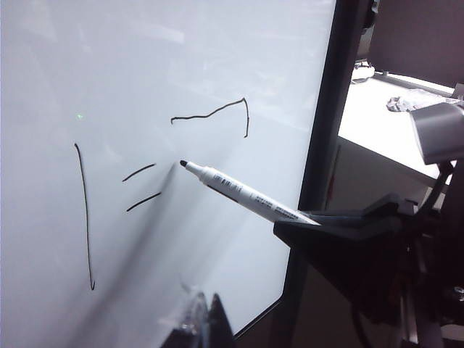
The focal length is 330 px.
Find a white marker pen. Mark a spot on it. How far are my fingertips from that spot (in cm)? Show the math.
Where the fingertips would meet: at (205, 306), depth ≈ 9.5 cm
White marker pen: at (222, 184), depth ≈ 24.9 cm
Ahead = object depth - fingertip depth = 24.9 - 9.5 = 15.4 cm
Right of the fingertips ≈ -0.2 cm
Down from the fingertips ≈ -3.1 cm
Total distance = √(ahead² + right² + down²) = √(15.4² + (-0.2)² + (-3.1)²) = 15.7 cm
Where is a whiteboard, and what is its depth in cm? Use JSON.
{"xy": [98, 74], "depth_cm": 19.9}
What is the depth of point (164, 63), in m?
0.226
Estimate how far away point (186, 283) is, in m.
0.349
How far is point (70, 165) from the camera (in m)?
0.211
